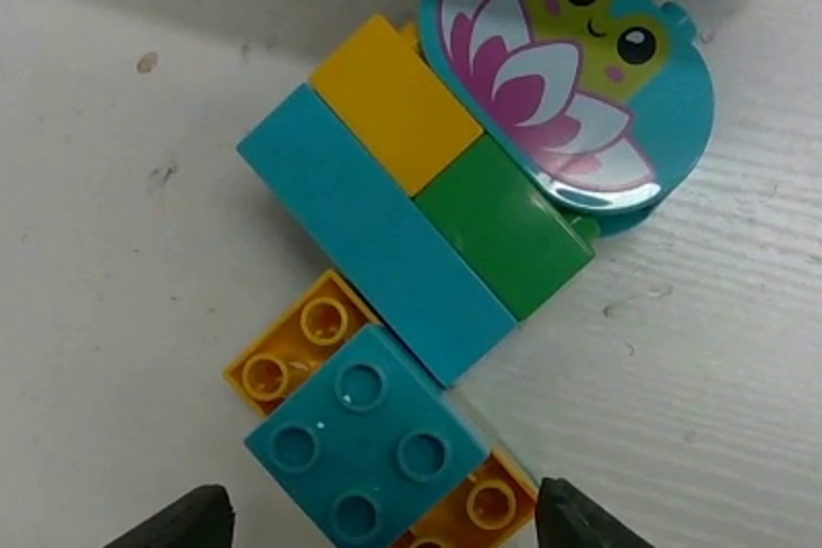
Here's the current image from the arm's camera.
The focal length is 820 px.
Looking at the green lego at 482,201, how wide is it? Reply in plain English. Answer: Width-wise, the green lego at 482,201 comes in at 0.7 in.
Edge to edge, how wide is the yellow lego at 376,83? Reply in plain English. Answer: A gripper closing on the yellow lego at 376,83 needs an opening of about 0.7 in.
